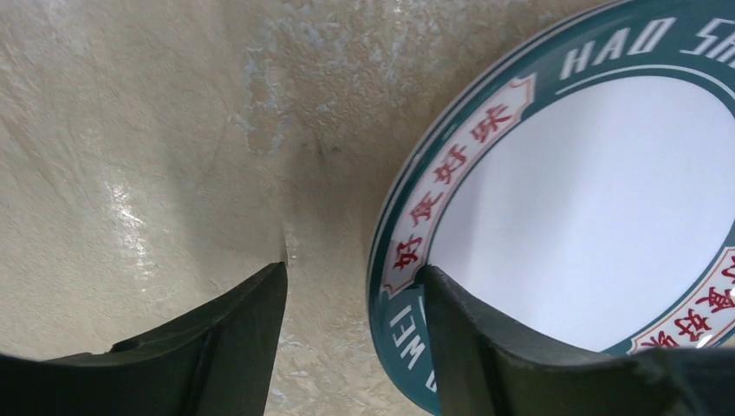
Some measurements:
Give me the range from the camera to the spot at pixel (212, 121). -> Around 13 cm.
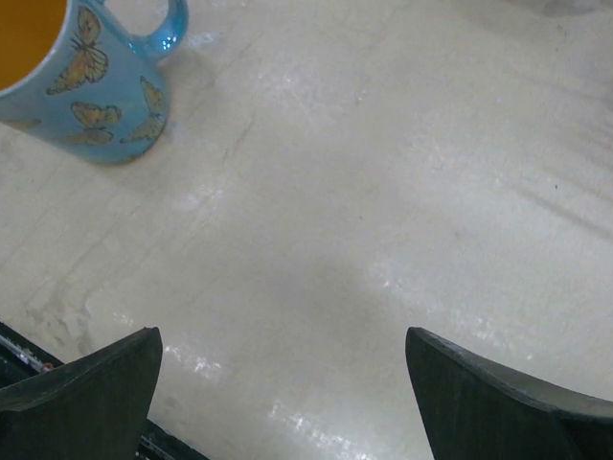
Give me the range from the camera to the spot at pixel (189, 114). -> Around 29 cm.
